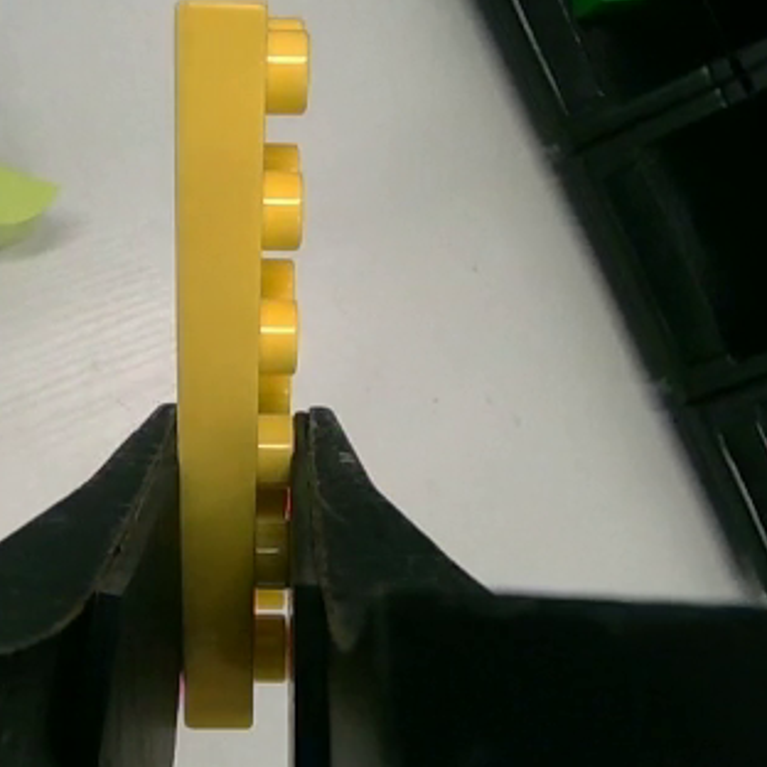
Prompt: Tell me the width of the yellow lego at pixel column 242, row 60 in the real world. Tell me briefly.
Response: About 0.6 inches.

